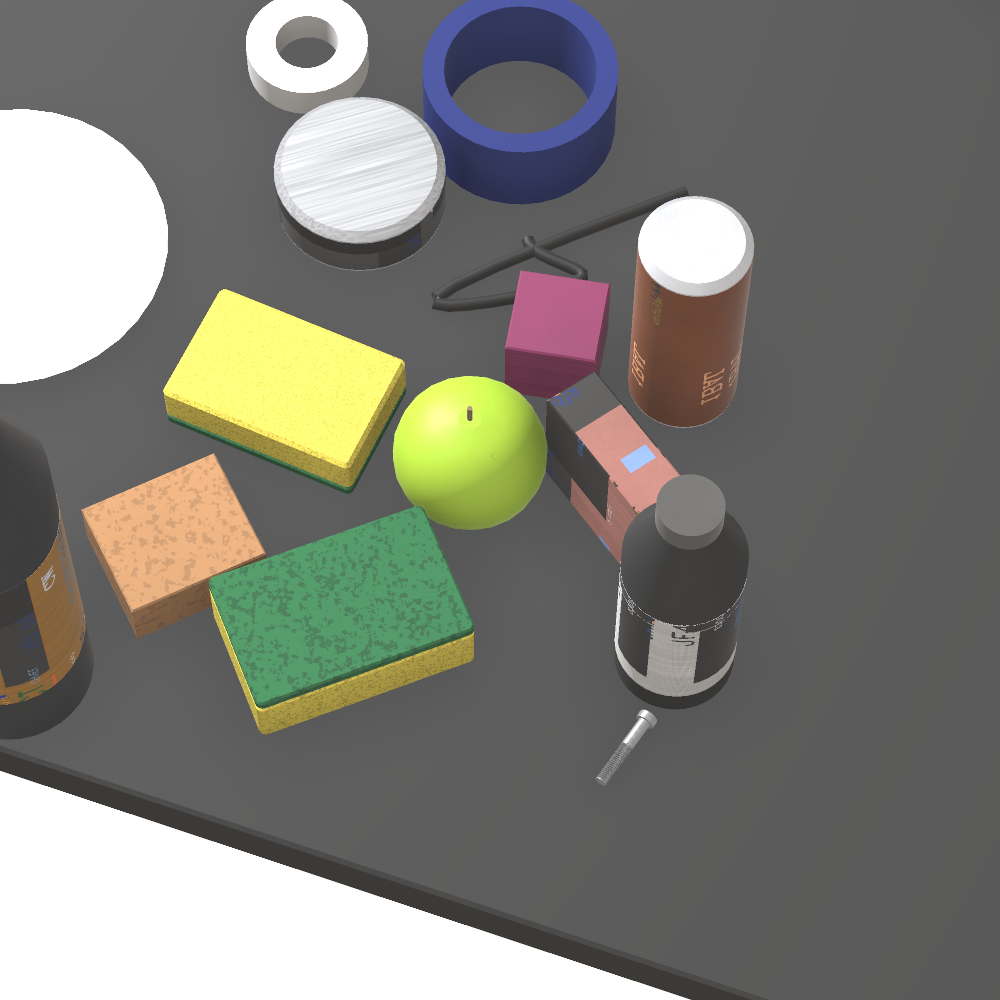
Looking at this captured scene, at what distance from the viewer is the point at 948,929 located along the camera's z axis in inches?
62.48

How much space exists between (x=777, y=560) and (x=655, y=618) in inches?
5.30

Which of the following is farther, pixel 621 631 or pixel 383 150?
pixel 383 150

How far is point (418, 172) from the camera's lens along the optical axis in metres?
1.73

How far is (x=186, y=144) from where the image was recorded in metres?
1.78

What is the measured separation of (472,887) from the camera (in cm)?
159.5

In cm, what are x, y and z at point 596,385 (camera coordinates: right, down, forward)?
(4.5, -5.3, 163.4)

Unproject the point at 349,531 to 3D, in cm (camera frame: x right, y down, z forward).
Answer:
(-7.0, 1.5, 163.7)

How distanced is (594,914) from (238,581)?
22.5 cm

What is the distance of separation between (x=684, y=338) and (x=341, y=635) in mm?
209

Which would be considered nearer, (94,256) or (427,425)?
(427,425)

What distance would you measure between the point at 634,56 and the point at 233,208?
22.3 centimetres

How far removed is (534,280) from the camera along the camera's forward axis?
1691mm

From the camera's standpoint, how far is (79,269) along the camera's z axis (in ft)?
5.71

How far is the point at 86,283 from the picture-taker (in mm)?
1736

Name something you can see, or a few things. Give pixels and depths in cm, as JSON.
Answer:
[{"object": "can", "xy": [689, 310], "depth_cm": 160.0}]

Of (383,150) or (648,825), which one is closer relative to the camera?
(648,825)

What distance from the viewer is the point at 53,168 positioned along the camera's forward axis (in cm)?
176.2
